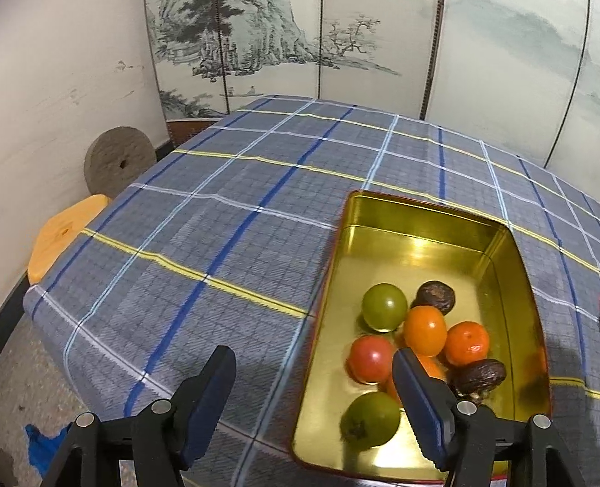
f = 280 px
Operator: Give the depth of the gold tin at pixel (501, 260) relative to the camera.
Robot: From where the picture was taken, the gold tin at pixel (501, 260) is about 23.6 centimeters away.
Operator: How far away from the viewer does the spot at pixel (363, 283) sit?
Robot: In camera coordinates, the spot at pixel (363, 283) has a depth of 24.4 centimeters.
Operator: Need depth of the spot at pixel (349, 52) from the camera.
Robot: The depth of the spot at pixel (349, 52) is 89.3 centimeters.
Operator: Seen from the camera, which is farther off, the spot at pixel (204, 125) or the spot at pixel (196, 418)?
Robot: Of the spot at pixel (204, 125) and the spot at pixel (196, 418), the camera is farther from the spot at pixel (204, 125).
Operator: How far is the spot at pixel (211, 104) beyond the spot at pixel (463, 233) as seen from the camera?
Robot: The camera's distance to the spot at pixel (211, 104) is greater than its distance to the spot at pixel (463, 233) by 108.2 centimeters.
